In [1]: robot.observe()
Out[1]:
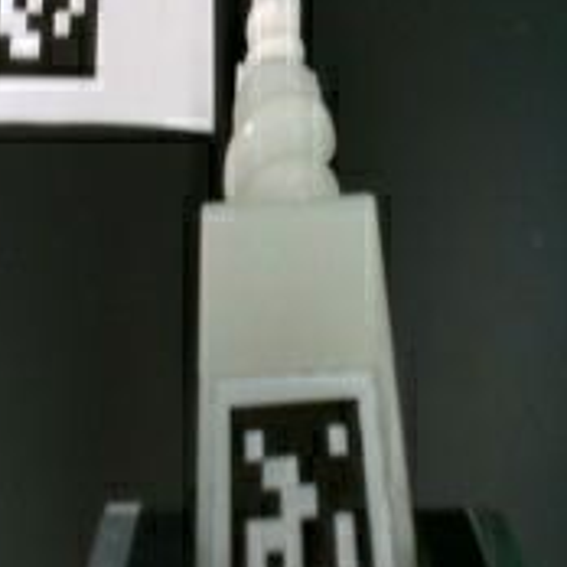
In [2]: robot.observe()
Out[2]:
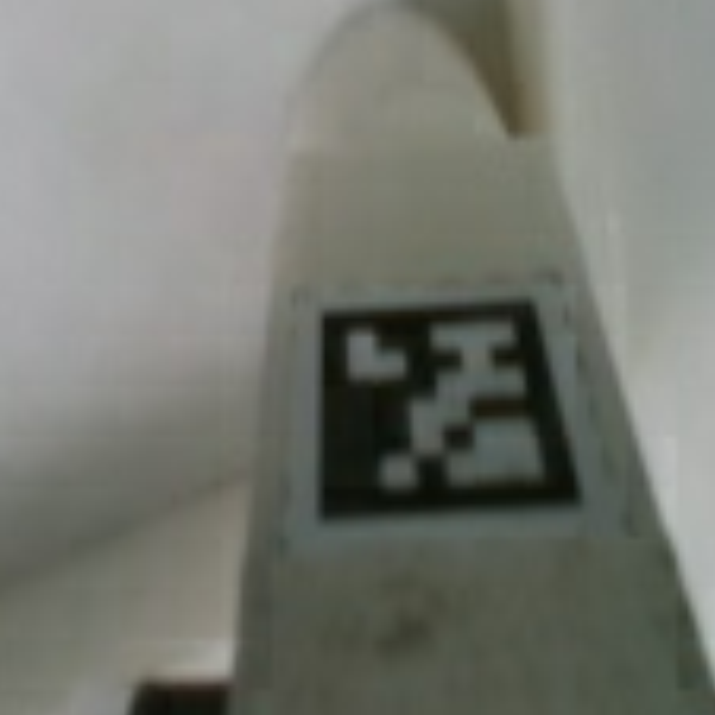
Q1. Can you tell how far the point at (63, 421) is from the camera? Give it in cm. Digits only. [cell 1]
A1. 19.5

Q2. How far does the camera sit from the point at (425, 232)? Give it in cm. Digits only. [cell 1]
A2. 21.9

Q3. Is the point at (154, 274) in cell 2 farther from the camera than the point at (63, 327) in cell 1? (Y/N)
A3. N.

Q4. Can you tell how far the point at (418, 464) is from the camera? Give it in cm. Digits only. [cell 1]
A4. 20.8

